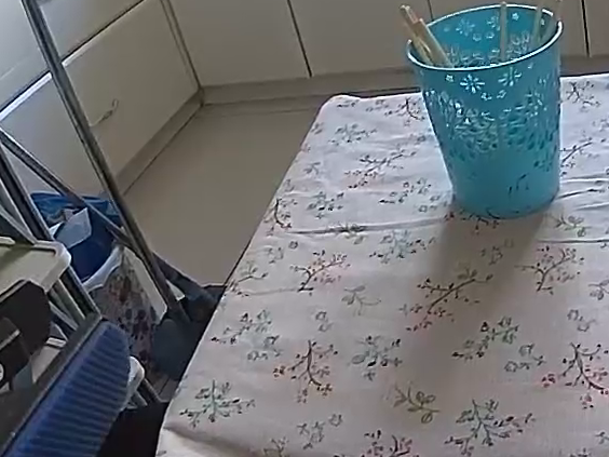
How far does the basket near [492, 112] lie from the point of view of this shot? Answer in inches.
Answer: 21.1 in
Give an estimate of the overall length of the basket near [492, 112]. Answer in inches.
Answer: 7.7 in
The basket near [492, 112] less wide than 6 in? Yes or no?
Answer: yes
